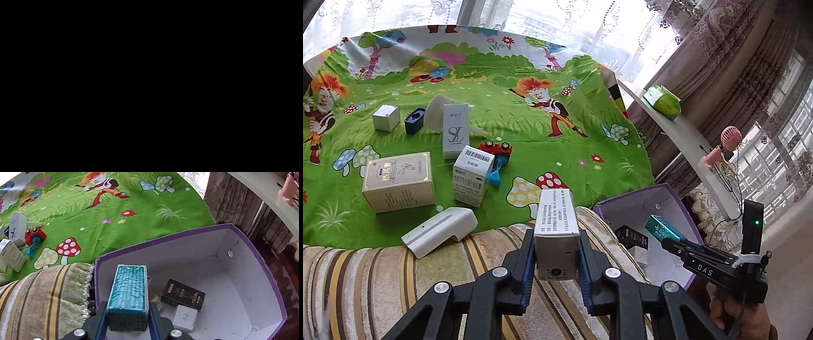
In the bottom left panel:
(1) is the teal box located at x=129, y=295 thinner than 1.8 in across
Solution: yep
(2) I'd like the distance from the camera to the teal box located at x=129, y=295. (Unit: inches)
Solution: About 4.5 in from the camera.
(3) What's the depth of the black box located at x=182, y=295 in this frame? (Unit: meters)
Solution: About 0.262 m from the camera.
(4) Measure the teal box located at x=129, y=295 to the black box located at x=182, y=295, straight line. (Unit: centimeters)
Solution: Approximately 18.4 cm.
